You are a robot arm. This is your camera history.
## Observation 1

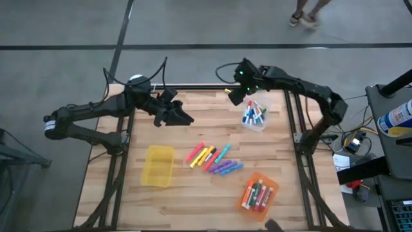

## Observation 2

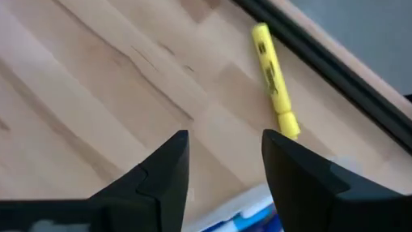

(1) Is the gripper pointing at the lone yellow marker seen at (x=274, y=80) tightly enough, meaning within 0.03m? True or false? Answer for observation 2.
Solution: False.
